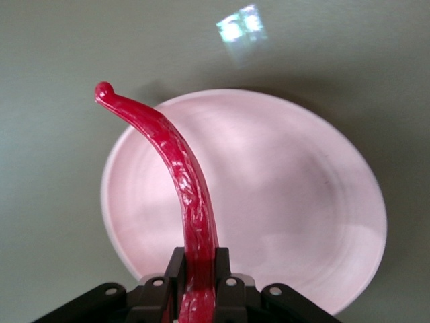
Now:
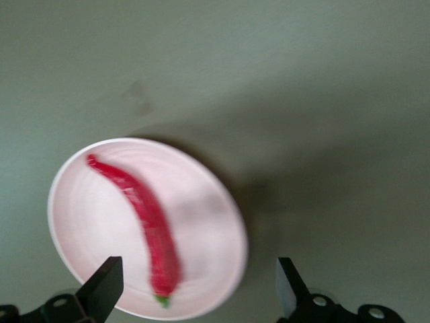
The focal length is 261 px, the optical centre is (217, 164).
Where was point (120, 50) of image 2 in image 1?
out of view
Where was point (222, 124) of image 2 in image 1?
[376, 82]
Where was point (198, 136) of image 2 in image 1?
[332, 98]
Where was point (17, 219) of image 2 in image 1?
[52, 190]
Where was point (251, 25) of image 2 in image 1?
out of view
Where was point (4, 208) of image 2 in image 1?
[37, 176]
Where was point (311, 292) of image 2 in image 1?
on the gripper
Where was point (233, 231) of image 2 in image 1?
[364, 237]
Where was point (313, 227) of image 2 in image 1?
out of view
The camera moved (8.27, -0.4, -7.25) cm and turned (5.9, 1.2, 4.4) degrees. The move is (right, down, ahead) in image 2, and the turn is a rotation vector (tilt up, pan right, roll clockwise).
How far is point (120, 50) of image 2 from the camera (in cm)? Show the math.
Match in image 1: out of view, so can't triangulate
Depth by eye ≈ 22.8 cm
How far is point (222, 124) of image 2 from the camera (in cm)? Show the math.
Match in image 1: (376, 82)
Lens distortion: small
With the camera's turn undone = (376, 82) rotated by (-5.9, -1.2, -4.4) degrees = (359, 100)
Parallax in x = 359 − 222 = 137 px
Pixels from centre = 359 − 217 = 142 px
Depth = (focal length × move right − pixels from centre × move ahead) ÷ parallax = (261 × 8.27 − 142 × (-7.25)) ÷ 137 = (2158.47 − (-1029.5)) ÷ 137 = 3187.97 ÷ 137 = 23.3 cm
